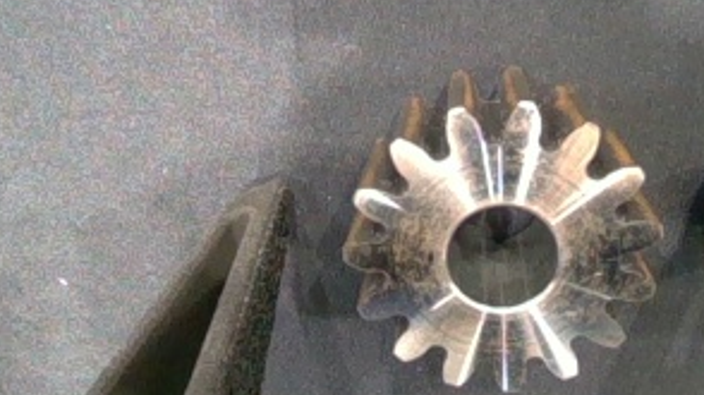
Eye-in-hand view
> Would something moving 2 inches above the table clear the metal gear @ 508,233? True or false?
True.
